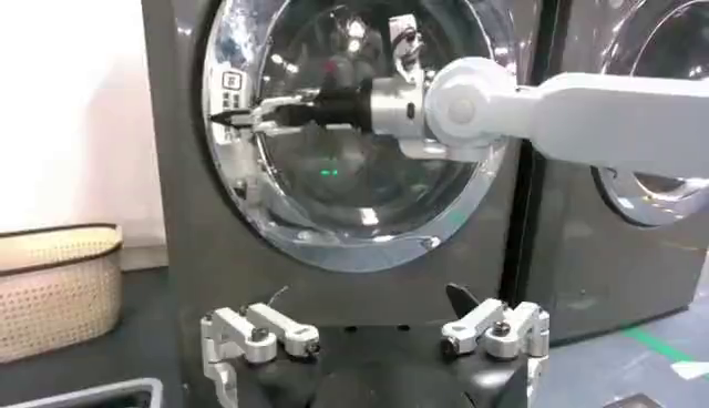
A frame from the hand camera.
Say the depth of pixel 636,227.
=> around 0.912 metres
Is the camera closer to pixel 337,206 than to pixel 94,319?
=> yes
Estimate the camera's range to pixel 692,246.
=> around 1.027 metres
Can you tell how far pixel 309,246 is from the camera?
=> around 0.607 metres
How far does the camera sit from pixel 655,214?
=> around 0.887 metres
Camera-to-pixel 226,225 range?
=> around 0.573 metres
